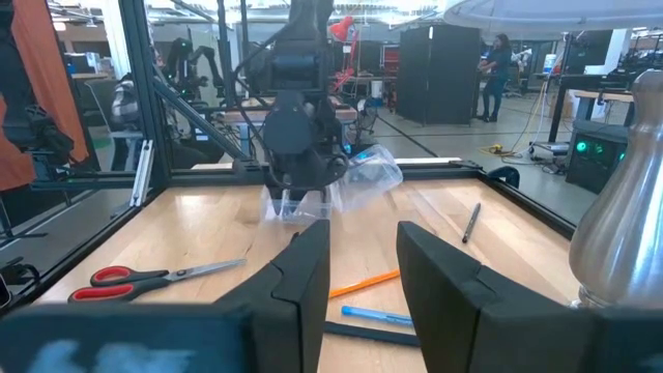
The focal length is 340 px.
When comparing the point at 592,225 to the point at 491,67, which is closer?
the point at 592,225

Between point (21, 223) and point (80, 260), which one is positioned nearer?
point (80, 260)

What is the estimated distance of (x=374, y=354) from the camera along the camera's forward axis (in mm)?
307

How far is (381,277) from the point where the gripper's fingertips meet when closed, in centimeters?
32.6

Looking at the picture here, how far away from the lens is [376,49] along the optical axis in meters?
5.111

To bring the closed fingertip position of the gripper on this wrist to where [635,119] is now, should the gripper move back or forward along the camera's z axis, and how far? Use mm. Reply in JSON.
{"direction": "forward", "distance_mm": 87}

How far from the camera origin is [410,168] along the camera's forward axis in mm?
826

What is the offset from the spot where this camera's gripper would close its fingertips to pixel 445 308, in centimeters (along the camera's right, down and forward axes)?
(1.4, 0.8, -3.7)

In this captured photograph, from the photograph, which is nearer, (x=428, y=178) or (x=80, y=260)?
(x=80, y=260)

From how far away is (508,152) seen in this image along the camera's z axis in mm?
3968

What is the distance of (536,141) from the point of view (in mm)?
4141

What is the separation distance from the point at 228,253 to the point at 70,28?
15.250 ft

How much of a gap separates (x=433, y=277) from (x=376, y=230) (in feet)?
1.549

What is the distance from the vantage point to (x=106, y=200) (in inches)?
122.44

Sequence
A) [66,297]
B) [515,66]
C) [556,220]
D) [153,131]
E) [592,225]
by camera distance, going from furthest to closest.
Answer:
[515,66] → [153,131] → [556,220] → [66,297] → [592,225]

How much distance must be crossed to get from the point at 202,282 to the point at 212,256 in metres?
0.062

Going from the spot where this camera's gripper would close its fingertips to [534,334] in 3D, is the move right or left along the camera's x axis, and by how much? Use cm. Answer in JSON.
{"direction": "right", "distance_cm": 1.7}

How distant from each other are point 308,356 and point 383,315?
0.303m

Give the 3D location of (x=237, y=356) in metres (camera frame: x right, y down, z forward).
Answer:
(-0.010, 0.018, 0.034)

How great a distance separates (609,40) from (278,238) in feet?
13.950

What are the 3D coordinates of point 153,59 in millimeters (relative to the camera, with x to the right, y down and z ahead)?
(-371, -261, 684)

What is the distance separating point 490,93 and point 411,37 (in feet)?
4.831

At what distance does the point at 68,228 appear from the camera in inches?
101.22

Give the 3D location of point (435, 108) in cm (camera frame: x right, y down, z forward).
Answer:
(160.1, -122.6, 526.6)

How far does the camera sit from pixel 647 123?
0.189m

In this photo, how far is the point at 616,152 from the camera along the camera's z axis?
114.08 inches

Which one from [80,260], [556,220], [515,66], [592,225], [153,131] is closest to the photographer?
[592,225]
